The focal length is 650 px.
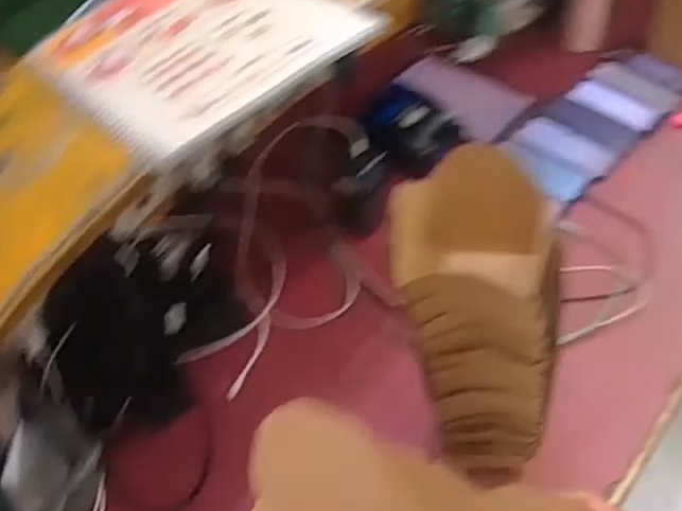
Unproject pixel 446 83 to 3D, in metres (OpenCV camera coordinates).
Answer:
(0.160, -0.293, 1.075)

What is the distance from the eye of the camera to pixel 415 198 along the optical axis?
18.34 inches

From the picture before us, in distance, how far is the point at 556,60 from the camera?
3.835ft

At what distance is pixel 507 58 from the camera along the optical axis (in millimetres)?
1204

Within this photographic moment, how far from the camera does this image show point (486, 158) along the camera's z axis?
46.1cm

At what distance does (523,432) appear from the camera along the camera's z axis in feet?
1.919

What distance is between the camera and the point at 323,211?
0.967 meters

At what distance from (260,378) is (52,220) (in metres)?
0.428

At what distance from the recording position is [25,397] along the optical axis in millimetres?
780

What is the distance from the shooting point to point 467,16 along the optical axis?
1260 mm

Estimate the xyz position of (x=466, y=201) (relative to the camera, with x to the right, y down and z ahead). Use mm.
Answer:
(86, -38, 453)

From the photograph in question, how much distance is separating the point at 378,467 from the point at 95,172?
30.4 cm

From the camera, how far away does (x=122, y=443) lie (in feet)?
2.568

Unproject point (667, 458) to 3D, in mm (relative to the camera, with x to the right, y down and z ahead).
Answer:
(776, 478, 1362)
